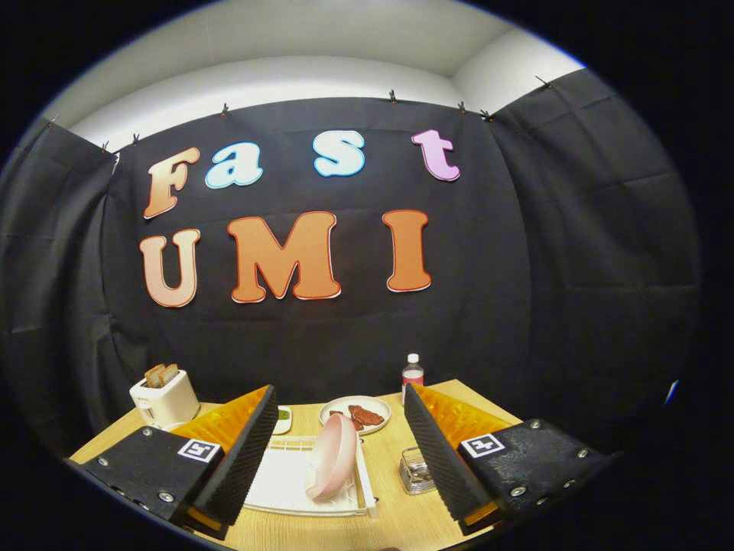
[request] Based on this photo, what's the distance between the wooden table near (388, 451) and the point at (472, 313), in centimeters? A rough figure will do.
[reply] 61 centimeters or so.
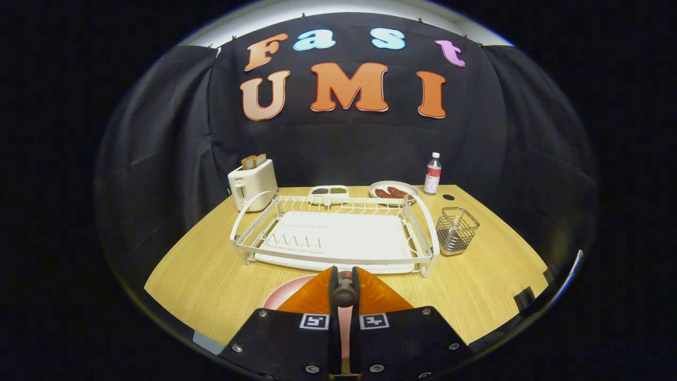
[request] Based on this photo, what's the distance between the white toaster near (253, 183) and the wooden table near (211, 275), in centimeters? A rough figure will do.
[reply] 34 centimeters or so.
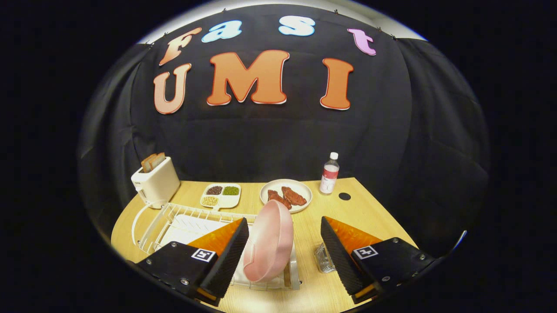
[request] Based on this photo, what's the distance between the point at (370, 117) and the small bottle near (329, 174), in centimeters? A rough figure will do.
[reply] 42 centimeters or so.
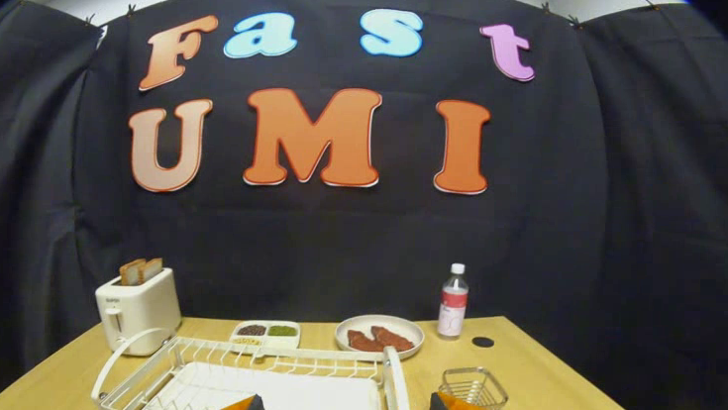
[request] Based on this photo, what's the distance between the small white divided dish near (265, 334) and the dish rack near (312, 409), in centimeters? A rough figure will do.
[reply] 28 centimeters or so.
